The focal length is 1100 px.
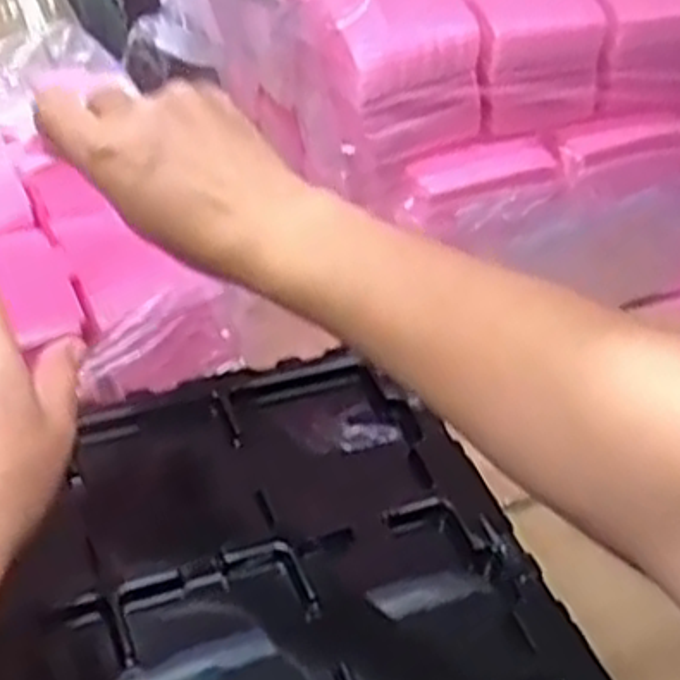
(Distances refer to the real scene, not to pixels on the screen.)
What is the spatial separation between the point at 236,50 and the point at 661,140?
0.887 feet

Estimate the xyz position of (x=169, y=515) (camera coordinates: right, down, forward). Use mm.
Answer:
(-104, 107, 678)

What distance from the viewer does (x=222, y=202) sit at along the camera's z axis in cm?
46.8

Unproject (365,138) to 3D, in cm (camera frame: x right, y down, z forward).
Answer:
(1.4, -11.0, 60.3)

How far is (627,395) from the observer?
0.362 m

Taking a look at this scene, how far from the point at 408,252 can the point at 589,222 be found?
0.258 m

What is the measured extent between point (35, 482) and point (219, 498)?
0.999 feet

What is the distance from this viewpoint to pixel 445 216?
625mm

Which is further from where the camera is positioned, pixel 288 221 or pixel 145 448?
pixel 145 448

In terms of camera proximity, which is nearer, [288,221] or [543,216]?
[288,221]

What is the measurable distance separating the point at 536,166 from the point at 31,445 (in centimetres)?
37.1

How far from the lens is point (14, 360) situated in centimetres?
39.4

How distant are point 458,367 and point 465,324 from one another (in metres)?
0.016

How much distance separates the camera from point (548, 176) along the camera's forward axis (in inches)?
25.53

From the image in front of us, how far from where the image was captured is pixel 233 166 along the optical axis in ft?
1.557

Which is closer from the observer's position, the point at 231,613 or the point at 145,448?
the point at 231,613

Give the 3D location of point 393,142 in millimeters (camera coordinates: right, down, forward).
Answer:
(29, -108, 603)

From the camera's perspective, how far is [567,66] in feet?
2.048

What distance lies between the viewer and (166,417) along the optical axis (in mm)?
675

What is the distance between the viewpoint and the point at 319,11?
0.583m

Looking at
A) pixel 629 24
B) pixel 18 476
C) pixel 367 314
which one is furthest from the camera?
pixel 629 24

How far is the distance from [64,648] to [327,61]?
341mm

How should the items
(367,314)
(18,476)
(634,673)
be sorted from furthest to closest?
1. (634,673)
2. (367,314)
3. (18,476)
